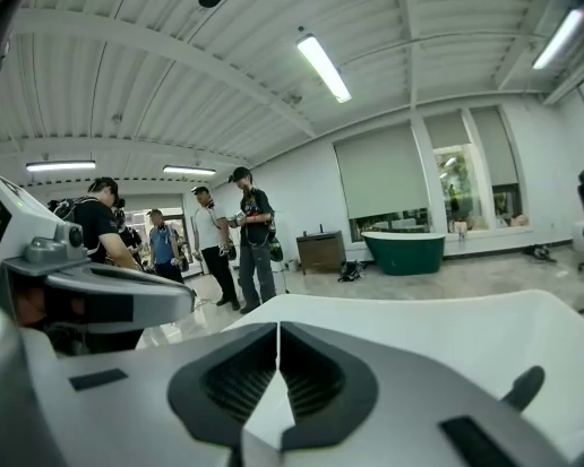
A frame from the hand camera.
Judging by depth only, is the spot at x=432, y=249 nearer to the viewer than the spot at x=127, y=210? Return a boolean.

true

Identify the one closer to the camera: the spot at x=355, y=271 or the spot at x=381, y=213. Answer in a sentence.

The nearer to the camera, of the spot at x=355, y=271 and the spot at x=381, y=213, is the spot at x=355, y=271.

depth of the spot at x=300, y=205
Answer in a sentence.

The photo places the spot at x=300, y=205 at a depth of 12.2 ft.

Distance from the spot at x=127, y=210 to the spot at x=352, y=109? Answer in a sentence.

The distance of the spot at x=352, y=109 from the spot at x=127, y=210 is about 17.7 ft.

What's the camera's distance to the spot at x=383, y=157? Answer in a sentence.

From where the picture was taken, the spot at x=383, y=157 is about 9.3 ft away.

please estimate depth for the spot at x=352, y=109
Answer in a sentence.

The camera depth at the spot at x=352, y=109 is 8.5 ft.

